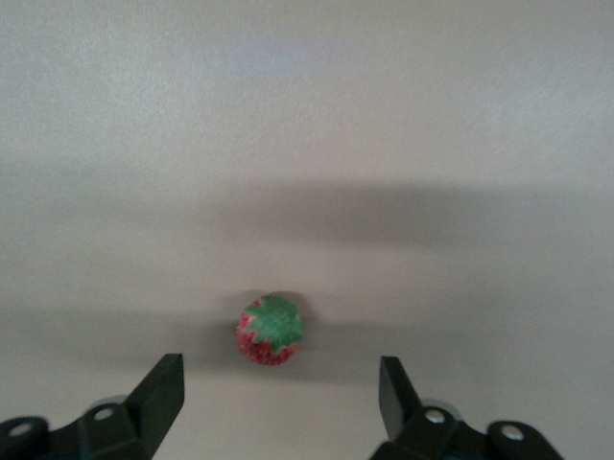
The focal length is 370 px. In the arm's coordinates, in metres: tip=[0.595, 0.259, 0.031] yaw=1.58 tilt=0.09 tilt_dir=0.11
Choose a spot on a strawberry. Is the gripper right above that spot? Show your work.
Strawberry: pixel (270, 331)
Where the gripper would land: (285, 354)
Gap right in the image ≈ -0.007 m
Gap up in the image ≈ 0.013 m
Image right, in the arm's axes = (cos(yaw), sin(yaw)) = (cos(1.58), sin(1.58)) = (-0.009, 1.000)
Image up, in the arm's axes = (-sin(yaw), cos(yaw)) = (-1.000, -0.009)
Move = gap right * image right + gap up * image up = -0.007 * (-0.009, 1.000) + 0.013 * (-1.000, -0.009) = (-0.013, -0.007) m
New position = tip + move = (0.595, 0.259) + (-0.013, -0.007) = (0.582, 0.252) m
Distance to move = sqrt((-0.013)^2 + (-0.007)^2) = 0.015 m
Lined up (within 0.02 m)? 0.015 < 0.02, so yes
